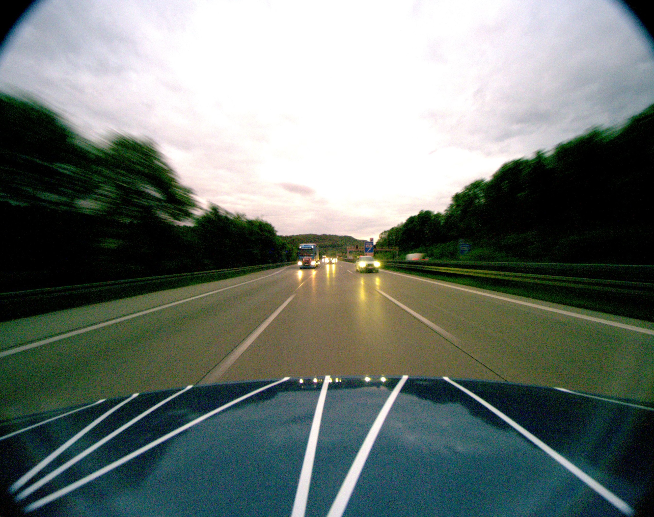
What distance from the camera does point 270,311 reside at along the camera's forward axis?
24.4 feet

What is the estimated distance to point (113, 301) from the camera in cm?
950

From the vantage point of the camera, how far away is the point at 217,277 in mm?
18846

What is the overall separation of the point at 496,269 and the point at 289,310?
10.1m

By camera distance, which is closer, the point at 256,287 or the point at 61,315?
the point at 61,315

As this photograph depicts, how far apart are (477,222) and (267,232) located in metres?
57.4

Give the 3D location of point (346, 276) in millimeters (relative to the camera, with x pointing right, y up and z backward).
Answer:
(1555, -1296, -19879)

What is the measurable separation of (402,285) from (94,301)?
46.0 ft

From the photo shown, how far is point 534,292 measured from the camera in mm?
8734

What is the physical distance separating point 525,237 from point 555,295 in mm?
42482

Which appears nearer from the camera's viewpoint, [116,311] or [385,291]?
[116,311]

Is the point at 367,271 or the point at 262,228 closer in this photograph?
the point at 367,271

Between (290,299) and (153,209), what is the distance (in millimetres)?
19015

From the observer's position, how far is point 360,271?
25833 mm

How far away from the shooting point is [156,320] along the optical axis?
658cm

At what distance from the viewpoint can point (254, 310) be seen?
25.0 feet

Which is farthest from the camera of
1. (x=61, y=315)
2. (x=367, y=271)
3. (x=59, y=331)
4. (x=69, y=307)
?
(x=367, y=271)

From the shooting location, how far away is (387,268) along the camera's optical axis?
91.9 ft

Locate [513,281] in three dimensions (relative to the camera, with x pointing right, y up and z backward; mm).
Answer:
(7434, -806, -9232)

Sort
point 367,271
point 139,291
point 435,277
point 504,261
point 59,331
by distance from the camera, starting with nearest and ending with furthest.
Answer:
point 59,331 → point 139,291 → point 504,261 → point 435,277 → point 367,271

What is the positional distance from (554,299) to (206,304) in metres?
12.3

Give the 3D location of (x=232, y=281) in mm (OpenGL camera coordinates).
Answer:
(-7394, -1552, -17753)

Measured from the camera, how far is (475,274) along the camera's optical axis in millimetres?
11754
